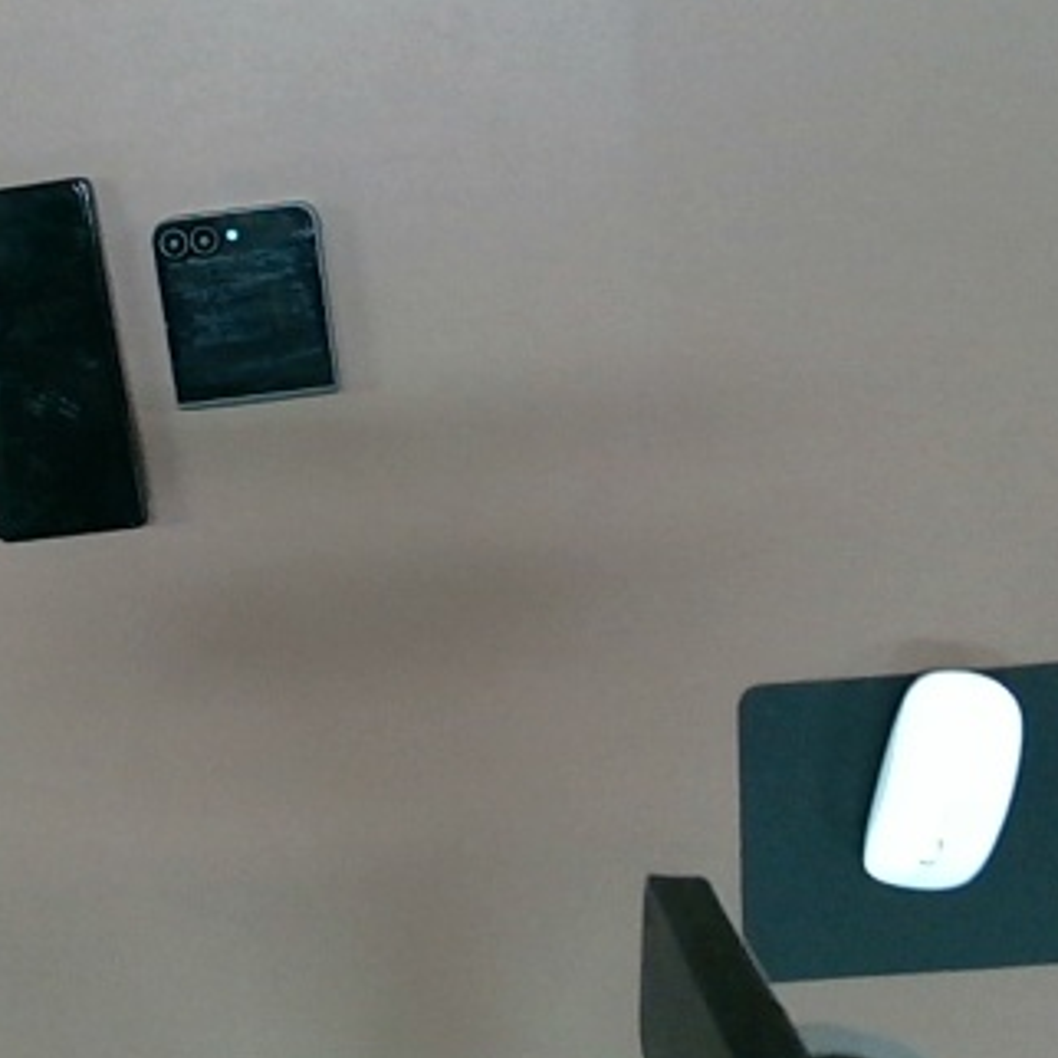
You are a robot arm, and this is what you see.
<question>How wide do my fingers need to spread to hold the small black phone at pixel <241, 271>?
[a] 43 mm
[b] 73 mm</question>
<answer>[b]</answer>
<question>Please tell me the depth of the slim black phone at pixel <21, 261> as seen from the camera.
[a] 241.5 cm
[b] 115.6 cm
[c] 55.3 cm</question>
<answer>[c]</answer>
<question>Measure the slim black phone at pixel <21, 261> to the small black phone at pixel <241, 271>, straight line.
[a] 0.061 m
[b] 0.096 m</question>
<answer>[b]</answer>
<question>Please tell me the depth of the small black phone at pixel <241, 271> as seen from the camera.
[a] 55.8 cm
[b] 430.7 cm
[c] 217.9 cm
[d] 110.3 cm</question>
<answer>[a]</answer>
